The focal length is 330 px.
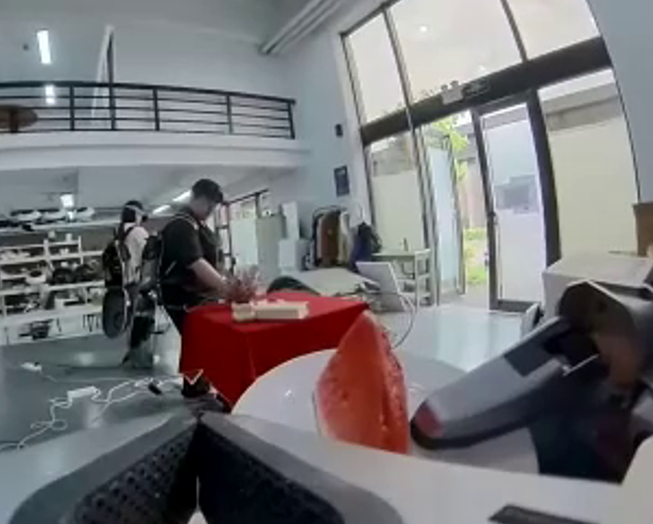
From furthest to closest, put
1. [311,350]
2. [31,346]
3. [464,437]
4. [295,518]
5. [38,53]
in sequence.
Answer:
1. [38,53]
2. [31,346]
3. [311,350]
4. [464,437]
5. [295,518]

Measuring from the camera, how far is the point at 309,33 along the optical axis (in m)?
5.104

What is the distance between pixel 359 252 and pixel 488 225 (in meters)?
1.688

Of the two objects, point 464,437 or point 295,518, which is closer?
point 295,518

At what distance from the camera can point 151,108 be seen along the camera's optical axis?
4.009 meters

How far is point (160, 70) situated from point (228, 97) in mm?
1160

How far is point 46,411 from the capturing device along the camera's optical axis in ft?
5.237

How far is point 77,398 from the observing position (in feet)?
6.036

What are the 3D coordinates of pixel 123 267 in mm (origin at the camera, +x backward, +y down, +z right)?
(-2276, 56, -1582)

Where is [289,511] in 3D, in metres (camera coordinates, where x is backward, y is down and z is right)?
(-0.074, 0.063, -0.005)

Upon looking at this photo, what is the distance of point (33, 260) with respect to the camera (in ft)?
9.957

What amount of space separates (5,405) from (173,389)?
1319 millimetres

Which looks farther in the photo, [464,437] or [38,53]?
[38,53]

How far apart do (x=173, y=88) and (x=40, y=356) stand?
417.2cm

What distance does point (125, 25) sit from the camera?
3.678 metres

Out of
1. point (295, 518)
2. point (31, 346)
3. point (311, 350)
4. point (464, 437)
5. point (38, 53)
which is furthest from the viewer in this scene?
point (38, 53)

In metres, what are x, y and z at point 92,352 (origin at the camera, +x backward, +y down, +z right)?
(-2.773, 1.008, -2.334)

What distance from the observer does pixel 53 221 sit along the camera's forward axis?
10.072 feet

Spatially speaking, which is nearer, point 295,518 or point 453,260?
point 295,518

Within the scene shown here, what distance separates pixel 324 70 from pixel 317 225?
2533mm

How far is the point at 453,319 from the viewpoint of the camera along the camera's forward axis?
13.322 feet

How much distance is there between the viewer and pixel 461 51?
12.877ft

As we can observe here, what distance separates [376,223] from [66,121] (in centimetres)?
482.1
